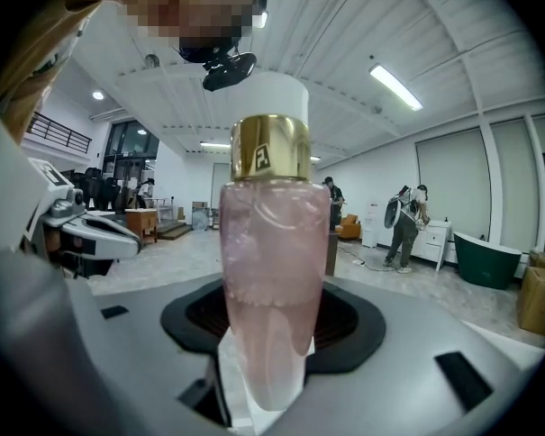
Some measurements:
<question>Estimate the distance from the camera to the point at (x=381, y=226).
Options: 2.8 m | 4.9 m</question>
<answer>2.8 m</answer>
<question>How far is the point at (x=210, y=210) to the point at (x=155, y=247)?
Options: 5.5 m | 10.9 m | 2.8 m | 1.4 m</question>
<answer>2.8 m</answer>
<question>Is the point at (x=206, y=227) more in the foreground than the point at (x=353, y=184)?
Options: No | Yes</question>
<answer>No</answer>
